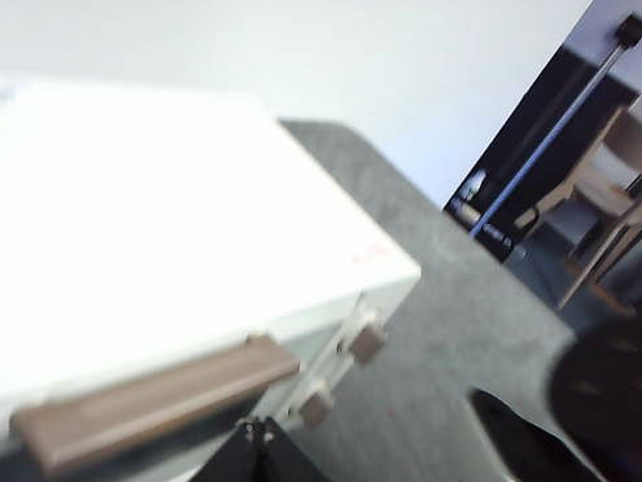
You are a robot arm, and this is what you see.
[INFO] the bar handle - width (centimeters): 2.6
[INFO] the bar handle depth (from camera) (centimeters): 24.9
